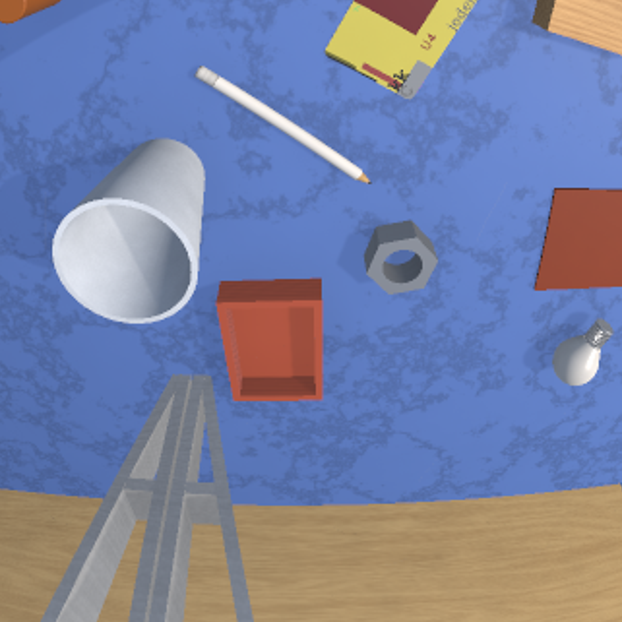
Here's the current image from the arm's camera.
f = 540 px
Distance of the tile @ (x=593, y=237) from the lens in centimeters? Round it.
33 centimetres
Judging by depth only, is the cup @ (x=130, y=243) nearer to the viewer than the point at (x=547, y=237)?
yep
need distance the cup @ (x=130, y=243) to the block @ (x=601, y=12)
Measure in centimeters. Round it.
28 centimetres
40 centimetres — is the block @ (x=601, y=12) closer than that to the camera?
yep
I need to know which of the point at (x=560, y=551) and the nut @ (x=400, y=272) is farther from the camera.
the point at (x=560, y=551)
